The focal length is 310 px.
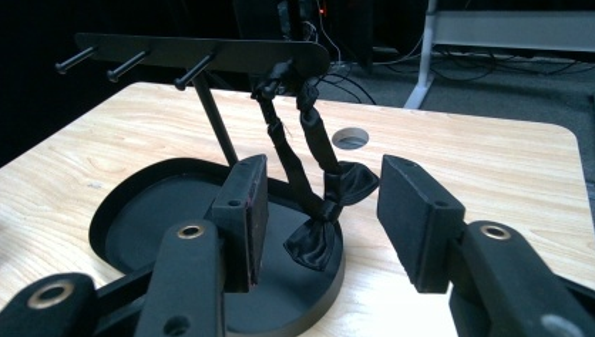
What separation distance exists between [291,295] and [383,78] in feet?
5.593

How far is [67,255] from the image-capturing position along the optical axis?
0.355 metres

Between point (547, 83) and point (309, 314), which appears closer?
point (309, 314)

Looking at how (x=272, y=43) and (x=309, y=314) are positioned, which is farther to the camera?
(x=309, y=314)

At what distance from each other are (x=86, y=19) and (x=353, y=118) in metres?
1.159

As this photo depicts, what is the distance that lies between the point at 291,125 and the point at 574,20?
4.731ft

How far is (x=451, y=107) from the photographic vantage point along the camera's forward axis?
1.480 meters

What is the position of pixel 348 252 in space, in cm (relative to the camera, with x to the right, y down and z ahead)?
(4.8, 8.0, 29.5)

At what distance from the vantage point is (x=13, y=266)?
1.173 feet

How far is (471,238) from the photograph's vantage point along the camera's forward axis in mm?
66

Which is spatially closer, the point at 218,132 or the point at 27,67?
the point at 218,132

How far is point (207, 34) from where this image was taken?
161.0 cm

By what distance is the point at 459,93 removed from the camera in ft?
5.096

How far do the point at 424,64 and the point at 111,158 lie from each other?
1470mm

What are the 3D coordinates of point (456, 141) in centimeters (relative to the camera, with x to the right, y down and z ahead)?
(19.7, -3.4, 38.1)

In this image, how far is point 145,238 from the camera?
13.77 inches

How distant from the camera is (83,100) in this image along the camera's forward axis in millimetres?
1141

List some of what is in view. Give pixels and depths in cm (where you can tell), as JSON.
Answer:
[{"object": "black bow tie", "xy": [332, 218]}, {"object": "black peg rack", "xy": [197, 49], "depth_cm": 23.2}]
